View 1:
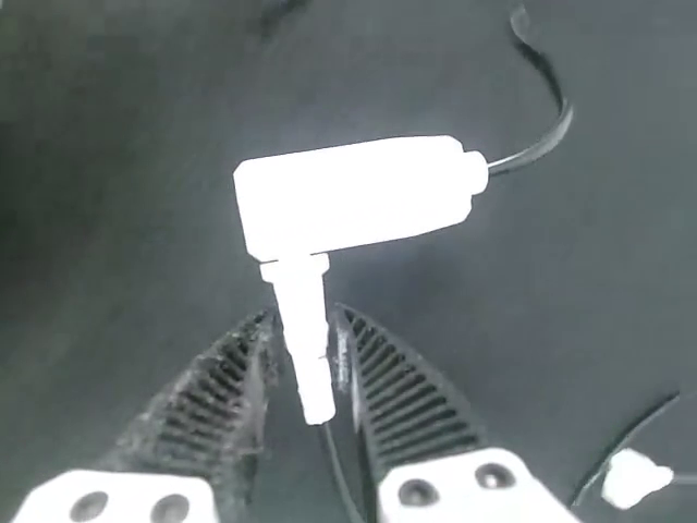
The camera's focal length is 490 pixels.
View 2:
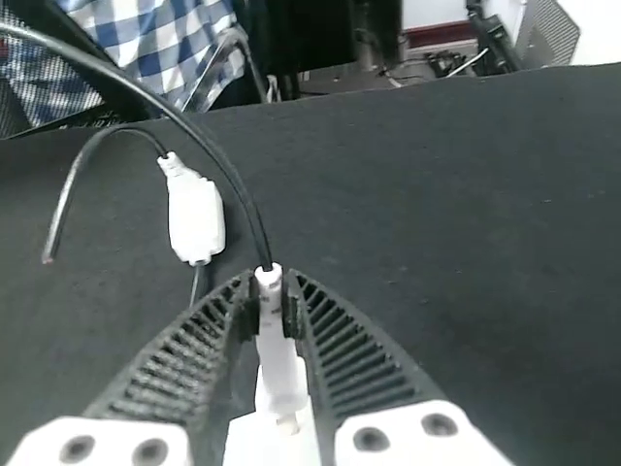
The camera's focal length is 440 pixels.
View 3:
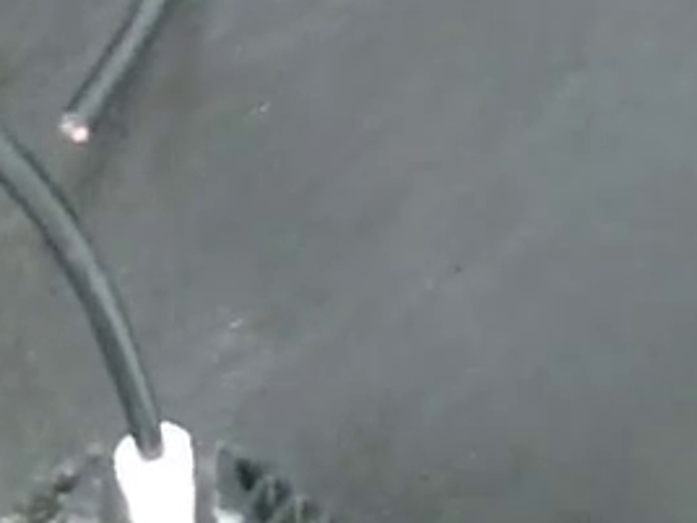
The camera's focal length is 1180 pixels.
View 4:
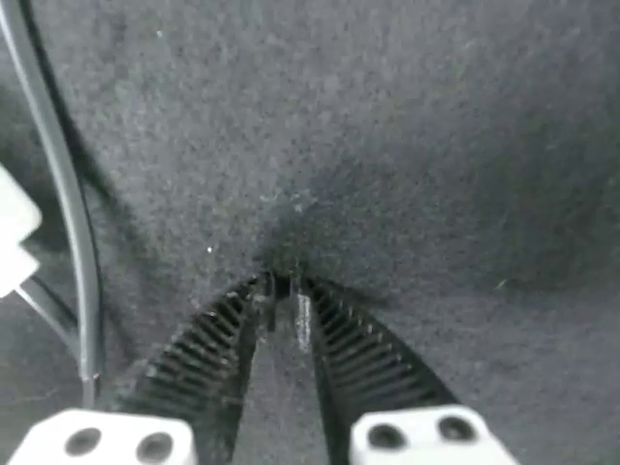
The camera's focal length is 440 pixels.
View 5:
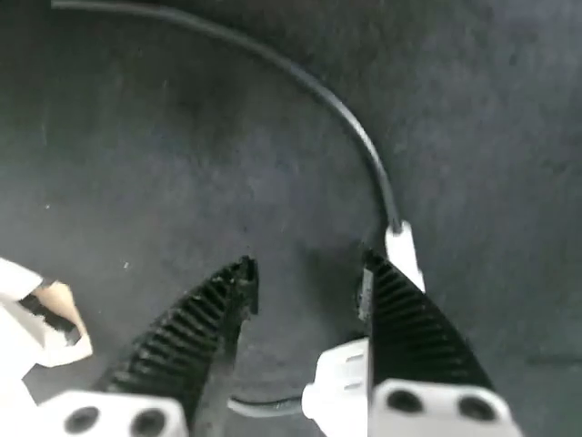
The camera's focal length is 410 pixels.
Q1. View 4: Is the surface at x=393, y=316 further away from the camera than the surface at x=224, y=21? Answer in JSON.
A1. {"answer": true}

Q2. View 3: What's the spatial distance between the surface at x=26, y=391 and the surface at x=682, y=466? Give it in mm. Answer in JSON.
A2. {"answer_mm": 128}

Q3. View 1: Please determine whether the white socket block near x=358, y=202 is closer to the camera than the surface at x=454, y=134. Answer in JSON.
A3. {"answer": true}

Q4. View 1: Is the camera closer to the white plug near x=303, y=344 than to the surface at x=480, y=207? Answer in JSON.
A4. {"answer": true}

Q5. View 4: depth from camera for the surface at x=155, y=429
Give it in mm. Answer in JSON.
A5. {"answer_mm": 71}

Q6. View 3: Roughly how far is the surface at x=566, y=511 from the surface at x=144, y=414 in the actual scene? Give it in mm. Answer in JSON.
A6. {"answer_mm": 119}

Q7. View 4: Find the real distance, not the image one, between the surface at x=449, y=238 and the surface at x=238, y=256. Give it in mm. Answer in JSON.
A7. {"answer_mm": 53}

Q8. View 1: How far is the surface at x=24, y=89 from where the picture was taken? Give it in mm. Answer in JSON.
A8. {"answer_mm": 180}

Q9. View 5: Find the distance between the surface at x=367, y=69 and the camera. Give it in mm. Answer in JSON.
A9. {"answer_mm": 117}

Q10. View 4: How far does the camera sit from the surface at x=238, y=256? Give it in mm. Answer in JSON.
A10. {"answer_mm": 112}

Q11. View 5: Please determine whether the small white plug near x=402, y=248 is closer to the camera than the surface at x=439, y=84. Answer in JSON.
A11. {"answer": false}

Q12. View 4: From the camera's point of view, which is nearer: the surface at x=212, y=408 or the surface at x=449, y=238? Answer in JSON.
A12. {"answer": "surface at x=212, y=408"}

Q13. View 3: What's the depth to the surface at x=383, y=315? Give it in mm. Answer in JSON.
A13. {"answer_mm": 211}

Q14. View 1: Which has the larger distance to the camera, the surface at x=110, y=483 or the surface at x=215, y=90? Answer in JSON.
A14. {"answer": "surface at x=215, y=90"}

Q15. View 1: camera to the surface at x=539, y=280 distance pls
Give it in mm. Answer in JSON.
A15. {"answer_mm": 257}

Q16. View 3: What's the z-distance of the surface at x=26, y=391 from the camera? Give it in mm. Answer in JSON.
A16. {"answer_mm": 188}

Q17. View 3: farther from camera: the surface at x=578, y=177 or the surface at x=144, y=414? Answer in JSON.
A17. {"answer": "surface at x=578, y=177"}

